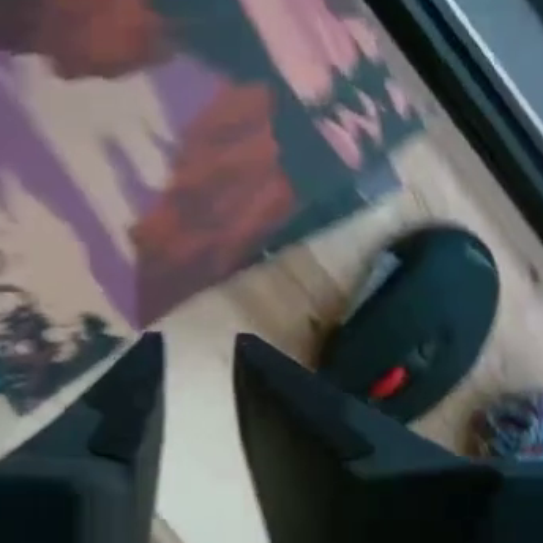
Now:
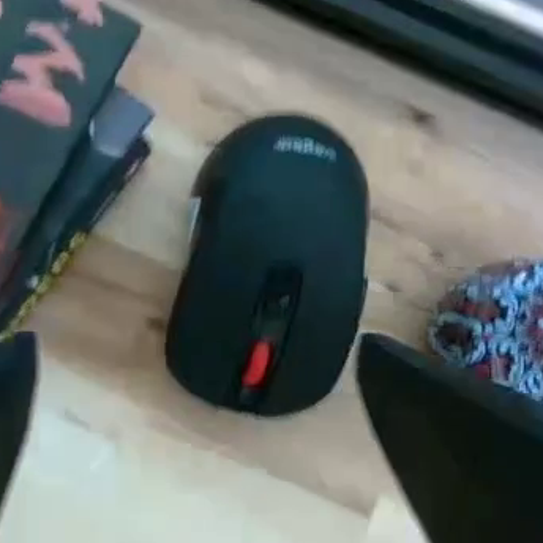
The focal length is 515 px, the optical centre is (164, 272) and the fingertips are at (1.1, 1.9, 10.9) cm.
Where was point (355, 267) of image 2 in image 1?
[477, 351]
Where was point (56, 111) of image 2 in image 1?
[349, 154]
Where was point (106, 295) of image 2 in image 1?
[289, 285]
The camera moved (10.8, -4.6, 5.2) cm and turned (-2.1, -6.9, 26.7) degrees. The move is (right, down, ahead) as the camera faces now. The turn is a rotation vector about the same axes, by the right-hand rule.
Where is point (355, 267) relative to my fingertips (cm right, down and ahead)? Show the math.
Match in image 1: (477, 351)
Lens distortion: small
Without the rotation = (477, 351) rotated by (2.1, 6.9, -26.7) degrees = (565, 162)
Parallax in x = 565 − 355 = 210 px
Pixels from centre = 565 − 164 = 401 px
Depth = (focal length × move right − pixels from centre × move ahead) ÷ parallax = (515 × 10.8 − 401 × 5.2) ÷ 210 = (5562 − 2085.2) ÷ 210 = 3476.8 ÷ 210 = 16.6 cm
Right of the camera = (x − centre x) × depth ÷ focal length = (355 − 164) × 16.6 ÷ 515 = 6.2 cm
Down from the camera = (y − centre y) × depth ÷ focal length = (267 − 272) × 16.6 ÷ 515 = -0.2 cm
Offset = (right, down, depth) − fingertips = (6.2, -0.2, 16.6) − (1.1, 1.9, 10.9) = (5.1, -2.1, 5.7) cm
Would closing now pinch that exact spot? no
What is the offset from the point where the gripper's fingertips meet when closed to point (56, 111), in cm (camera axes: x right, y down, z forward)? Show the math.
Match in image 1: (349, 154)
Lens distortion: small
Without the rotation = (349, 154) rotated by (2.1, 6.9, -26.7) degrees = (340, 39)
Parallax in x = 340 − 56 = 284 px
Pixels from centre = 340 − 164 = 176 px
Depth = (focal length × move right − pixels from centre × move ahead) ÷ parallax = (515 × 10.8 − 176 × 5.2) ÷ 284 = (5562 − 915.2) ÷ 284 = 4646.8 ÷ 284 = 16.4 cm
Right of the camera = (x − centre x) × depth ÷ focal length = (56 − 164) × 16.4 ÷ 515 = -3.4 cm
Down from the camera = (y − centre y) × depth ÷ focal length = (111 − 272) × 16.4 ÷ 515 = -5.1 cm
Offset = (right, down, depth) − fingertips = (-3.4, -5.1, 16.4) − (1.1, 1.9, 10.9) = (-4.5, -7.0, 5.5) cm
Would closing now pinch that exact spot? no
